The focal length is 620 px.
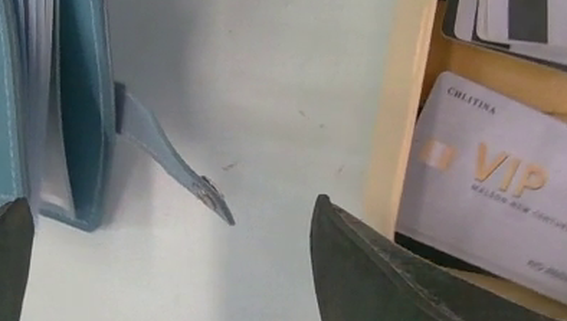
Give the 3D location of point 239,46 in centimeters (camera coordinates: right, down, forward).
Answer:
(-1.7, -4.3, 23.2)

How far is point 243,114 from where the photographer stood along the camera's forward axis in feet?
0.77

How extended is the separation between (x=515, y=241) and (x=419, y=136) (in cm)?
5.1

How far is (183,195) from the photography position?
235mm

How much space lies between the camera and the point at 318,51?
0.776 feet

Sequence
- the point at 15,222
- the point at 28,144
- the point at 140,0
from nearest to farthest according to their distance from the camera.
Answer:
the point at 15,222, the point at 28,144, the point at 140,0

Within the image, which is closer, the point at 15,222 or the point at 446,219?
the point at 15,222

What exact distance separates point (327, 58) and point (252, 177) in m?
0.05

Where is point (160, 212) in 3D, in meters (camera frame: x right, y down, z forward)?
(-0.048, 0.020, 0.234)

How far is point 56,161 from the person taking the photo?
0.671 feet

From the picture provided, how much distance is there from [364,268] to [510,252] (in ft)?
0.44

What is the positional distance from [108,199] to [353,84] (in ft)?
0.34

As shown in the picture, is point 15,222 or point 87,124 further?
point 87,124

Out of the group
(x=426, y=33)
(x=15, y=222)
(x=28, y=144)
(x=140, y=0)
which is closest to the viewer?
(x=15, y=222)

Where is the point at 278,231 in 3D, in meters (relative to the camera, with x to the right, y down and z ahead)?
(-0.003, 0.027, 0.242)

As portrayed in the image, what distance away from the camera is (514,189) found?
230 millimetres

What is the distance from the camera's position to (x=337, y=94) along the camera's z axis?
0.785 feet

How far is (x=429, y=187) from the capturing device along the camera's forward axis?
22.5 cm

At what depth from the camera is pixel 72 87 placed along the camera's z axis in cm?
18.9

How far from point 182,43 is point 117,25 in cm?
2.5

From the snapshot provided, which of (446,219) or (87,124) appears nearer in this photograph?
(87,124)

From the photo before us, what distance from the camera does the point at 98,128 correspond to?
7.82 inches

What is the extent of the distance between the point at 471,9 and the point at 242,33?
0.255ft
